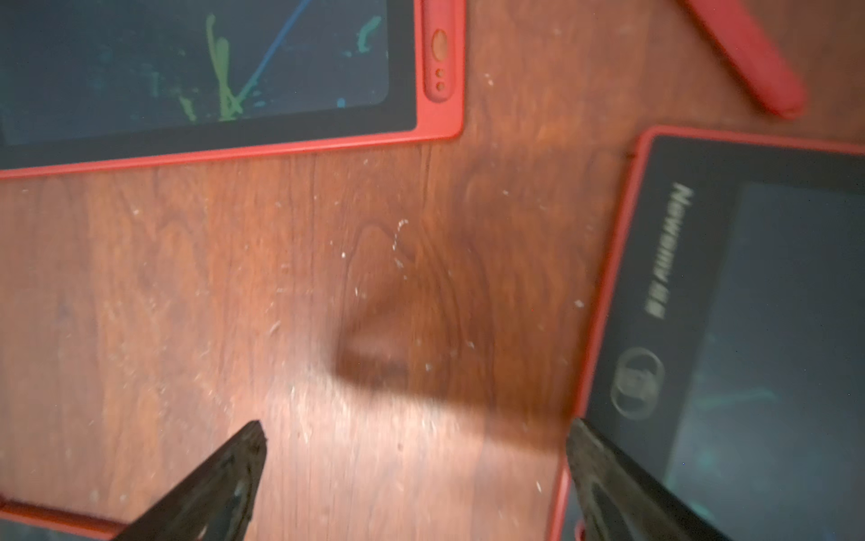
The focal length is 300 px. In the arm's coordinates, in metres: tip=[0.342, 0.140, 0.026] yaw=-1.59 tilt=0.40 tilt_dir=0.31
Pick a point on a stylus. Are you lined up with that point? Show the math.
Stylus: pixel (776, 87)
Spot straight below the gripper: (428, 413)
Offset right in the picture ≈ 0.097 m
Offset up in the picture ≈ 0.098 m
Picture right, in the arm's axes = (cos(yaw), sin(yaw)) = (cos(-1.59), sin(-1.59)) = (-0.019, -1.000)
Picture up, in the arm's axes = (-sin(yaw), cos(yaw)) = (1.000, -0.019)
Move = offset right × picture right + offset up × picture up = 0.097 × (-0.019, -1.000) + 0.098 × (1.000, -0.019) = (0.096, -0.099) m
Goal = tip + move = (0.342, 0.140) + (0.096, -0.099) = (0.438, 0.041) m
Length of the move = √(0.096² + (-0.099)²) = 0.138 m
Lined up (within 0.02 m)? 0.138 ≥ 0.02, so no
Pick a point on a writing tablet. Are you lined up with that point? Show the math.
Writing tablet: pixel (722, 378)
Spot straight below the gripper: (428, 413)
Offset right in the picture ≈ 0.092 m
Offset up in the picture ≈ 0.020 m
Picture right, in the arm's axes = (cos(yaw), sin(yaw)) = (cos(-1.59), sin(-1.59)) = (-0.019, -1.000)
Picture up, in the arm's axes = (-sin(yaw), cos(yaw)) = (1.000, -0.019)
Move = offset right × picture right + offset up × picture up = 0.092 × (-0.019, -1.000) + 0.020 × (1.000, -0.019) = (0.018, -0.092) m
Goal = tip + move = (0.342, 0.140) + (0.018, -0.092) = (0.360, 0.048) m
Length of the move = √(0.018² + (-0.092)²) = 0.094 m
Lined up (within 0.02 m)? 0.094 ≥ 0.02, so no
